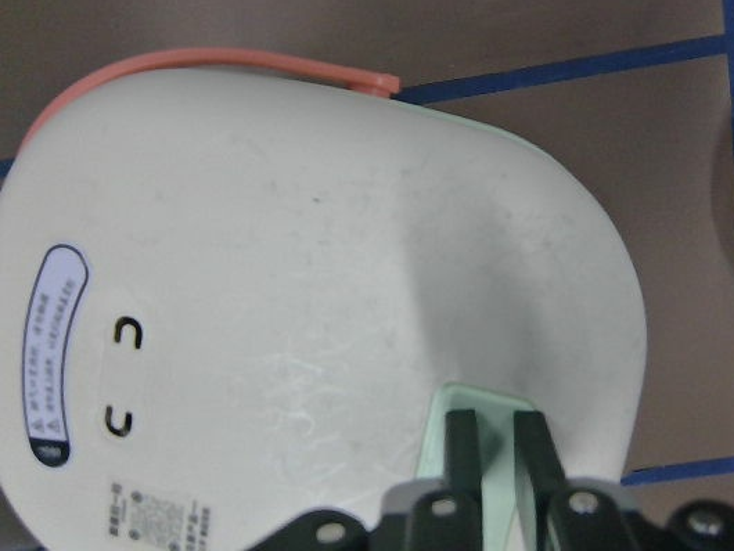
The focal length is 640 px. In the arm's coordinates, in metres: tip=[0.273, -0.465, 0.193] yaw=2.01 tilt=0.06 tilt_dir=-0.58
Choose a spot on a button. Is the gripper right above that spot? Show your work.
Button: at (446, 406)
Spot straight below the gripper: (494, 448)
Offset right in the image ≈ -0.012 m
Offset up in the image ≈ 0.009 m
Image right, in the arm's axes = (cos(yaw), sin(yaw)) = (cos(2.01), sin(2.01)) = (-0.425, 0.905)
Image up, in the arm's axes = (-sin(yaw), cos(yaw)) = (-0.905, -0.425)
Move = offset right * image right + offset up * image up = -0.012 * (-0.425, 0.905) + 0.009 * (-0.905, -0.425) = (-0.003, -0.015) m
Goal = tip + move = (0.273, -0.465) + (-0.003, -0.015) = (0.270, -0.480) m
Length of the move = sqrt((-0.003)^2 + (-0.015)^2) = 0.015 m
Lined up (within 0.02 m)? 0.015 < 0.02, so yes
